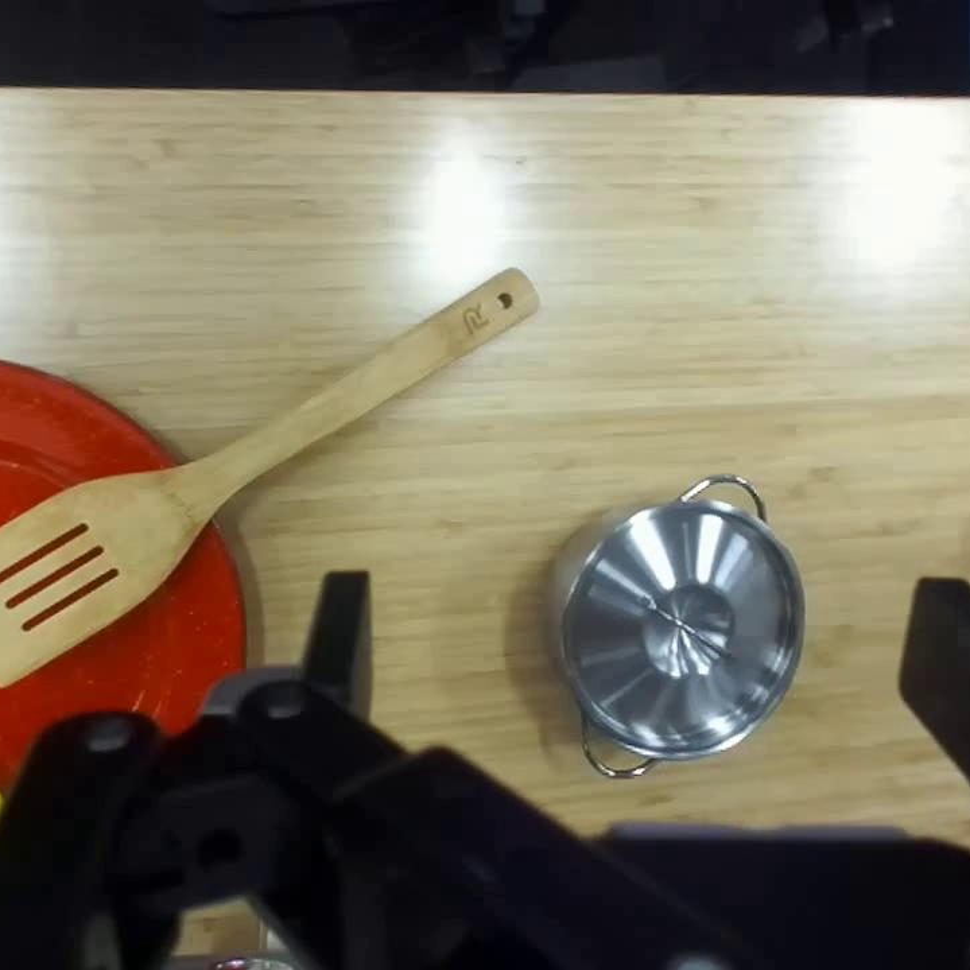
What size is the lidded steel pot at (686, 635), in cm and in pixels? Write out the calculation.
Physical span ≈ 12.5 cm
Edges: (645, 506), (717, 753)
Apparent span = √((717 − 645)² + (753 − 506)²) = 257 px
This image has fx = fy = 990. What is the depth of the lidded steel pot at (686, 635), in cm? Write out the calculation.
Depth = focal length × physical span ÷ apparent span = 990 × 12.5 ÷ 257 = 48.2 cm
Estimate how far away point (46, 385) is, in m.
0.424
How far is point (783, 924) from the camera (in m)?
0.085
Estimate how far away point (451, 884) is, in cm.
8.3
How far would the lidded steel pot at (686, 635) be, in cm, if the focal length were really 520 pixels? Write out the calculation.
Depth = focal length × physical span ÷ apparent span = 520 × 12.5 ÷ 257 = 25.3 cm
